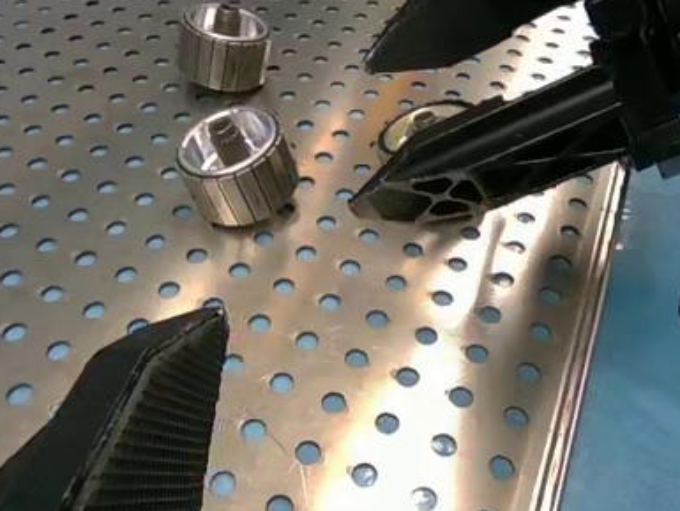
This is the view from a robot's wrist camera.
1. How far into the scene is point (498, 259), counting from the camera? Round it.
0.21 meters
2. How far does the camera sit from point (207, 191)? Round it.
0.21 meters
3. Point (364, 20) vs point (368, 471), which is nearer the lens?
point (368, 471)
